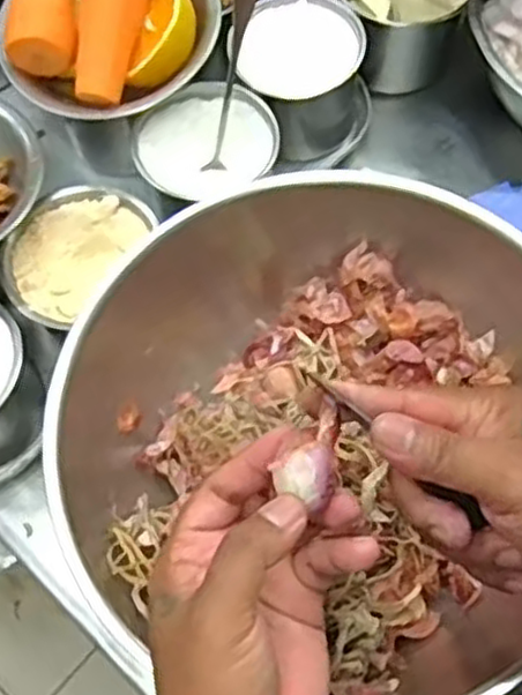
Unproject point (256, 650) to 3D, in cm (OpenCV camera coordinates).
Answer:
(-0.1, 11.1, 29.8)

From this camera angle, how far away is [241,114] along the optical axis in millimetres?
564

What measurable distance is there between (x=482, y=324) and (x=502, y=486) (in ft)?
0.78

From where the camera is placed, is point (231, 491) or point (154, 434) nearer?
point (231, 491)

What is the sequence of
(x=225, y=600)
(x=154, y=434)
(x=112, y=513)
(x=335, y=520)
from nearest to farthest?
(x=225, y=600)
(x=335, y=520)
(x=112, y=513)
(x=154, y=434)

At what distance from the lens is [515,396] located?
328mm

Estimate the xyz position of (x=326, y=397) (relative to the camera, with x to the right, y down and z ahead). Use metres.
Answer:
(0.028, 0.021, 0.342)

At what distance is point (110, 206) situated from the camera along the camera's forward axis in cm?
53.2

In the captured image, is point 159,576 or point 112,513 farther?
point 112,513

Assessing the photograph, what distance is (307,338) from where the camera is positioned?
20.64 inches

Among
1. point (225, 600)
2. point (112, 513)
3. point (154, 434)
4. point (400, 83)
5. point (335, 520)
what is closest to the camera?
point (225, 600)

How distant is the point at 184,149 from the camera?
0.57 m

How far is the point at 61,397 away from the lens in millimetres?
450

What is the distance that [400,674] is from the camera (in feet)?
1.42

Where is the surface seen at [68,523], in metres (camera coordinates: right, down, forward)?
(-0.099, 0.091, 0.422)

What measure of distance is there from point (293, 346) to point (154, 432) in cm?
10.6

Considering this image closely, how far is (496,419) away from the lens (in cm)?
32.5

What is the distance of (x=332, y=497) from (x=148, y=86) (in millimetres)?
338

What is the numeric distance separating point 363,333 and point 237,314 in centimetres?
13.1

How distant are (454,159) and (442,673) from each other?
37.9 cm

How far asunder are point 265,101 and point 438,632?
364 mm

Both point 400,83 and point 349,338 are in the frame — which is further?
point 400,83

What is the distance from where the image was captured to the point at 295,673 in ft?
1.07
